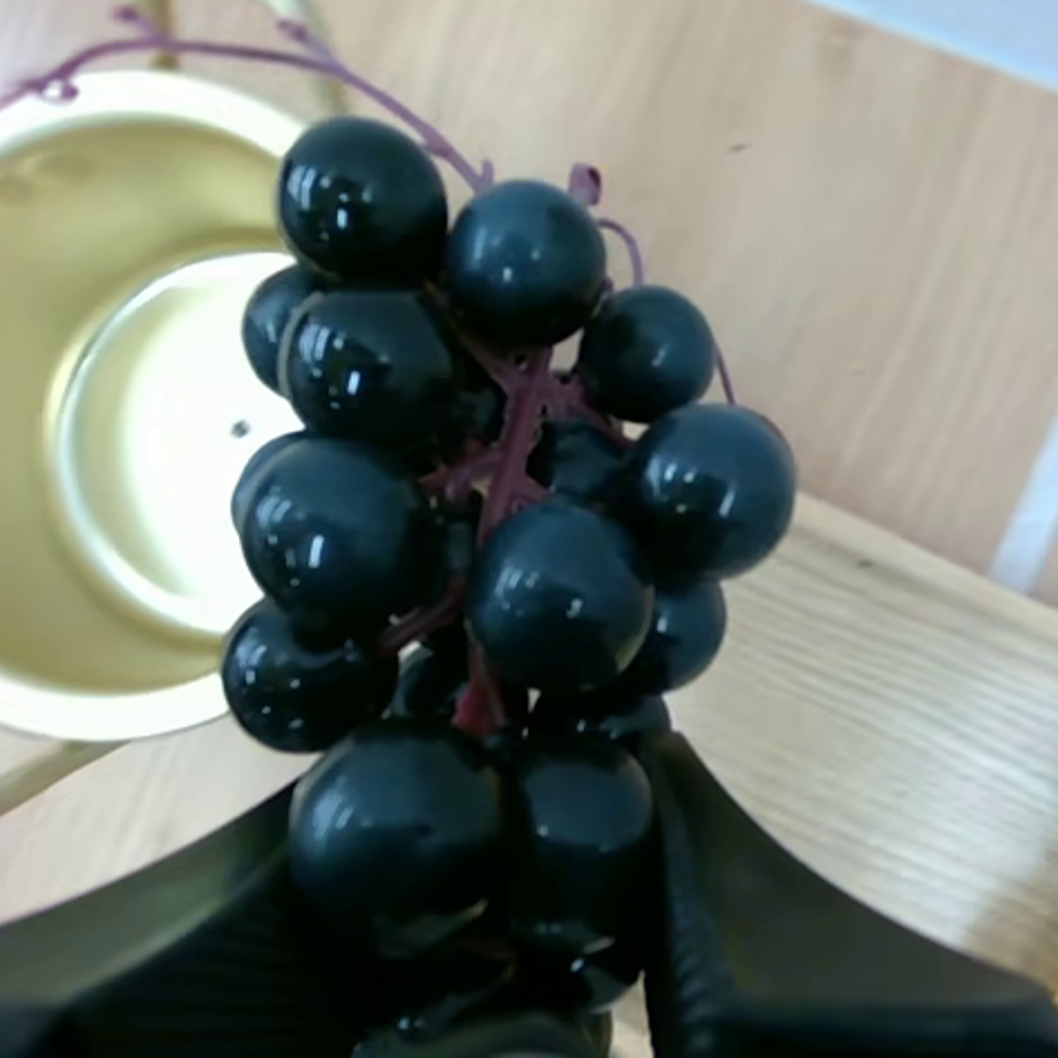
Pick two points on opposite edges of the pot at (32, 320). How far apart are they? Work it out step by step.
Physical size ≈ 16.8 cm
Edges: (101, 74), (101, 752)
Size in pixels = 752 - 74 = 678 px
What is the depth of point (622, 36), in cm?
28.0
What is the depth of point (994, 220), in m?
0.265
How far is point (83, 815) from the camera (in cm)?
28.0
